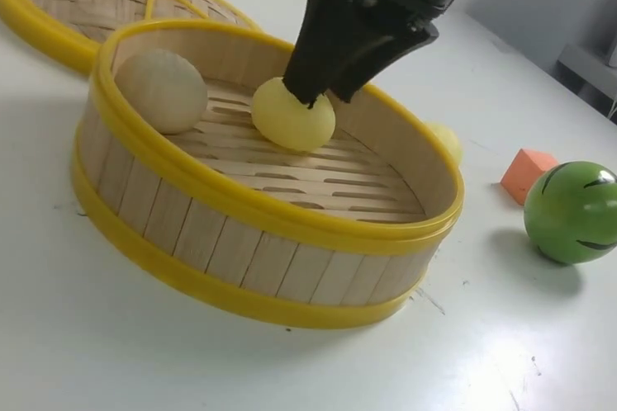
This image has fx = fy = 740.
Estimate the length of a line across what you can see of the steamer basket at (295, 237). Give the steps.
Real size ≈ 20.1 cm
Opposite edges: (90, 95), (428, 264)
Size in pixels = √((428 - 90)² + (264 - 95)²) = 378 px
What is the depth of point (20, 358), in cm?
30.3
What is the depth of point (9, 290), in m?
0.329
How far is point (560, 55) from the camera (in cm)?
135.2
